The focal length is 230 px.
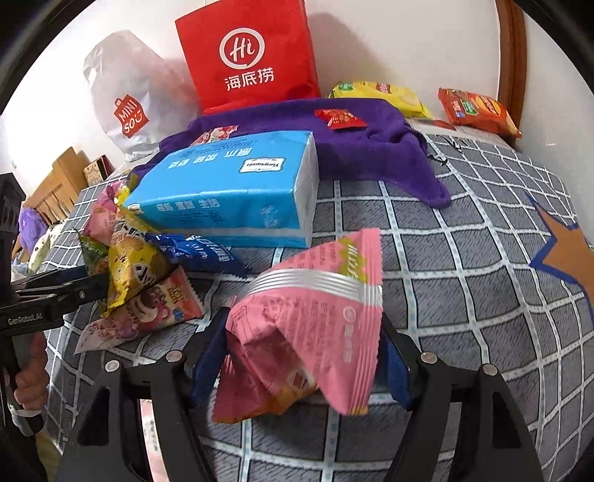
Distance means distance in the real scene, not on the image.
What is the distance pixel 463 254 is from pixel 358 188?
108 millimetres

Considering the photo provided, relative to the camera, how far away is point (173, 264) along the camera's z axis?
0.143m

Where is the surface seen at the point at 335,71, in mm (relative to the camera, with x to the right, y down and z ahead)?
(70, -385, 372)

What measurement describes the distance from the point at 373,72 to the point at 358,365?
20.80 inches

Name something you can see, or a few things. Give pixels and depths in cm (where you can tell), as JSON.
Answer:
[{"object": "white bag", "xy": [130, 93]}, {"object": "blue wrapper", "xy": [201, 252], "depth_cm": 12.5}, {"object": "bed", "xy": [464, 289], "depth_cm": 12.0}, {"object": "blue tissue pack", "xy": [230, 193], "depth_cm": 12.6}, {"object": "purple towel", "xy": [371, 145], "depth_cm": 17.6}, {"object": "red bag", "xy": [249, 56]}]

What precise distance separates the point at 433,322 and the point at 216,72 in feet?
1.567

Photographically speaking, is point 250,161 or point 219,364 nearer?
point 219,364

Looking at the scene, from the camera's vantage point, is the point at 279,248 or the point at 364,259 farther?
the point at 279,248

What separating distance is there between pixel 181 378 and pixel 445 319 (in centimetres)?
13.6

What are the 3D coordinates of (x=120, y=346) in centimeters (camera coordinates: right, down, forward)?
(-13.1, 6.9, 11.5)

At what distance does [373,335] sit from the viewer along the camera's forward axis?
0.271 ft

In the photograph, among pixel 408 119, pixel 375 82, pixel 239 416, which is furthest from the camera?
pixel 375 82

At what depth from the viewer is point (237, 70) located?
0.983 ft

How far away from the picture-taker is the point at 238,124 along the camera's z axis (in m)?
0.342

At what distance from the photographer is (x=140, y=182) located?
0.161 meters

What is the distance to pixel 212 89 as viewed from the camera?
330mm

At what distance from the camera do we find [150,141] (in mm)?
375

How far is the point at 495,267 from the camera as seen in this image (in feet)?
0.394
